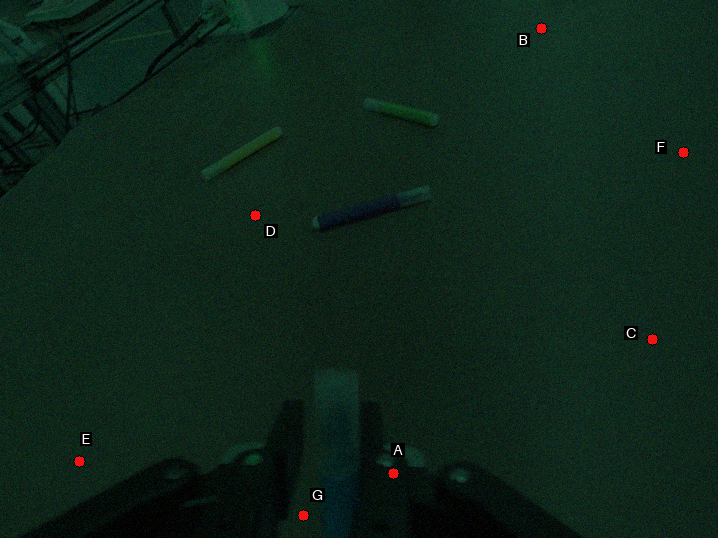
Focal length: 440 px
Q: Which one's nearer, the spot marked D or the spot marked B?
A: The spot marked D.
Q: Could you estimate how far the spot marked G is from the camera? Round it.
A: Around 29 centimeters.
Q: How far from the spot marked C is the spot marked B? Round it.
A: Around 59 centimeters.
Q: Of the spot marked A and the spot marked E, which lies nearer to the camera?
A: The spot marked A.
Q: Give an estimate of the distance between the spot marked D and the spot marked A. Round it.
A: Around 45 centimeters.
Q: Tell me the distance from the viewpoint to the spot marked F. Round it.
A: Around 44 centimeters.
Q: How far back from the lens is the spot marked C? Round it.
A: Around 32 centimeters.
